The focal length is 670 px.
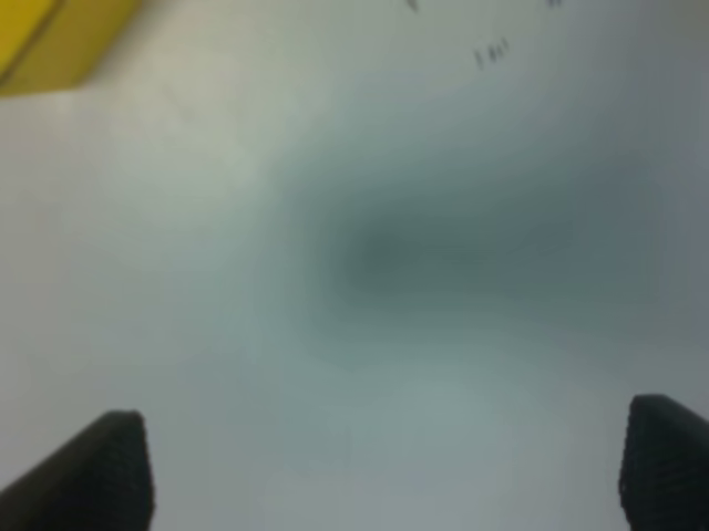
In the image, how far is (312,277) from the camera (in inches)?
8.14

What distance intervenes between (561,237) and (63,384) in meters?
0.163

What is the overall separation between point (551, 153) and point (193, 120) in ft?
0.337

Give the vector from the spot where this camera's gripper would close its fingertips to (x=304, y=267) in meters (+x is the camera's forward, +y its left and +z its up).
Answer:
(0.086, 0.019, 0.030)

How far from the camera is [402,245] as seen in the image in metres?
0.203

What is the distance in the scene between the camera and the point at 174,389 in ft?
0.720

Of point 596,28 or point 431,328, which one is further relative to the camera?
point 431,328

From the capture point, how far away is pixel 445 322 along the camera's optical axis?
21.0 centimetres

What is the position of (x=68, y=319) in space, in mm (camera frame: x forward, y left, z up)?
(213, 90, -17)

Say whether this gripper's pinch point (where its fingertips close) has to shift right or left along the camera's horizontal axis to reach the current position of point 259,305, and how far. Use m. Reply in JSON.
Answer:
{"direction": "left", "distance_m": 0.033}

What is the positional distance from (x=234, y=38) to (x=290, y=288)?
0.243ft

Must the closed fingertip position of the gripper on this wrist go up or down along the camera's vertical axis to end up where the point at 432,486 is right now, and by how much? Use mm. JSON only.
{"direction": "down", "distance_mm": 44}

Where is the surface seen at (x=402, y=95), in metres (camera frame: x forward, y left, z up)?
(0.191, -0.013, 0.048)

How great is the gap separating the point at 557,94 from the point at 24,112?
5.94 inches

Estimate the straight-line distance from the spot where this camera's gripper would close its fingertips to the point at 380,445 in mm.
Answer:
107

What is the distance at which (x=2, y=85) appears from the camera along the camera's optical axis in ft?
0.525

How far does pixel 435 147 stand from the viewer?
0.638 ft

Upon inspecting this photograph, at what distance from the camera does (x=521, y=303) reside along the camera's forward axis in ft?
0.680

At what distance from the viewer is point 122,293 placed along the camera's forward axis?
210 mm

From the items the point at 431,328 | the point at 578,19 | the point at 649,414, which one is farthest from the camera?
the point at 431,328

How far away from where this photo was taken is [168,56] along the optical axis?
0.189m

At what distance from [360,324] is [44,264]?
0.098 metres

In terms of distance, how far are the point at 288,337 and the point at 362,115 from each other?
0.238 feet

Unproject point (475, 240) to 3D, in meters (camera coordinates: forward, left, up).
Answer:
(0.202, -0.036, 0.008)

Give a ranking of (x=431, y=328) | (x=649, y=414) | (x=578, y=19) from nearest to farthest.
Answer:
(x=649, y=414) < (x=578, y=19) < (x=431, y=328)

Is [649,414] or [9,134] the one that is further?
[9,134]

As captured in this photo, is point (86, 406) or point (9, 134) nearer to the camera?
point (9, 134)
